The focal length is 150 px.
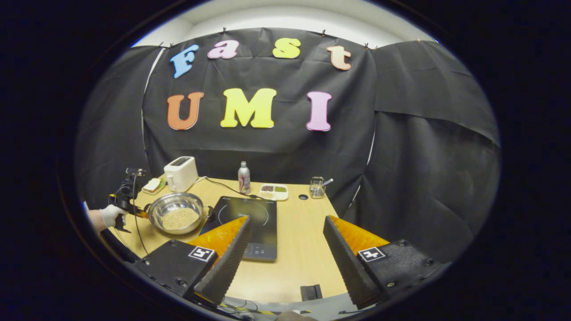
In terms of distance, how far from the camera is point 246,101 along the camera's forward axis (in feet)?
2.595

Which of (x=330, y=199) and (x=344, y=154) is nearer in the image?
(x=344, y=154)

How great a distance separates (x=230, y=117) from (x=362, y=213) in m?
1.233

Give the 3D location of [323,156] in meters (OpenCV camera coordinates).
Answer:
(0.249, -0.061, 0.939)

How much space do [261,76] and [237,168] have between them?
724mm

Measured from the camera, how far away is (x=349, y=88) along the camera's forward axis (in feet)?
2.538

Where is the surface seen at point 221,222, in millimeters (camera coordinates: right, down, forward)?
(-244, 247, 453)

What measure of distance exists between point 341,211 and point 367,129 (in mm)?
814

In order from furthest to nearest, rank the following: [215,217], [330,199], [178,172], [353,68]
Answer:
[330,199] > [353,68] > [178,172] > [215,217]

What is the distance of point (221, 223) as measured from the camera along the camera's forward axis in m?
0.445

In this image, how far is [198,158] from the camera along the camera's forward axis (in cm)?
86.3

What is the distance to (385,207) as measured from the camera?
72.8cm

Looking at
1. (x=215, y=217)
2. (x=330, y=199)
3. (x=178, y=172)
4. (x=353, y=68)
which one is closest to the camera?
(x=215, y=217)

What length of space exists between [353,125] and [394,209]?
690mm

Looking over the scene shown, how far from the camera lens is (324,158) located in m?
0.946

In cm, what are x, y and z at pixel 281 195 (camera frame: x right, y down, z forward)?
(-2.4, 18.4, 73.2)

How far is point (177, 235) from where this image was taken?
1.107ft

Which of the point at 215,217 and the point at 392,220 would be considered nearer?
the point at 215,217

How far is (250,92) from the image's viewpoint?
77.5cm

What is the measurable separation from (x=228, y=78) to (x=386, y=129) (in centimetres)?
111.3

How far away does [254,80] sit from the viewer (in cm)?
75.0

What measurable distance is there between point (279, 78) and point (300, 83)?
5.44 inches

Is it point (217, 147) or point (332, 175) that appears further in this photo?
point (332, 175)
